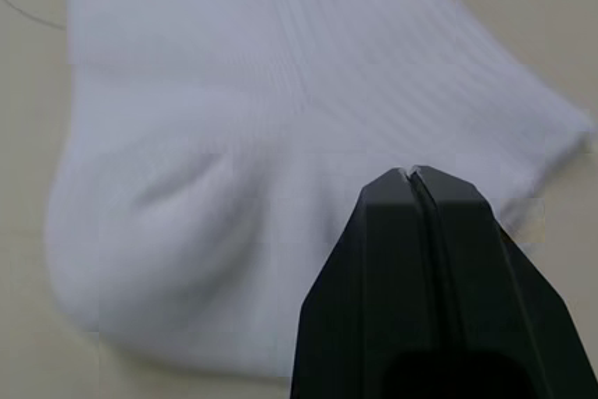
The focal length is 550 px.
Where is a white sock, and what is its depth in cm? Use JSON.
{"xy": [269, 55], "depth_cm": 11.1}
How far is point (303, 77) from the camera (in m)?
0.110
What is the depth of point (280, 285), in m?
0.089
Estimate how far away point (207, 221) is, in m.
0.086
